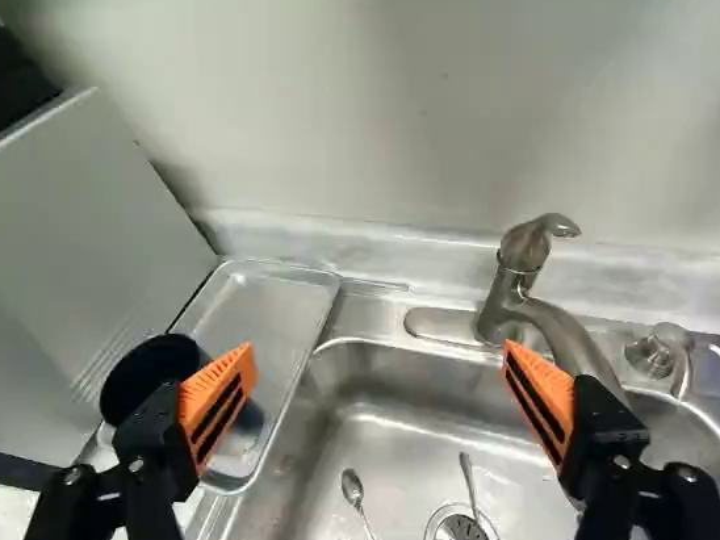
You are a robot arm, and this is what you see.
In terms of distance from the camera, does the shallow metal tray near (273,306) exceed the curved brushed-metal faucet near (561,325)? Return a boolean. True
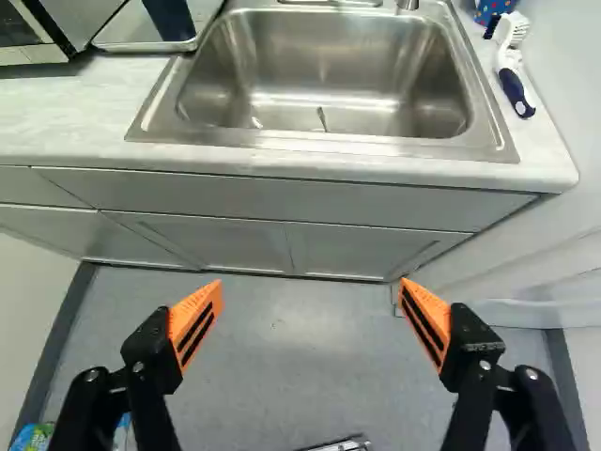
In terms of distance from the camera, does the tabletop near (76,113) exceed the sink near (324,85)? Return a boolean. False
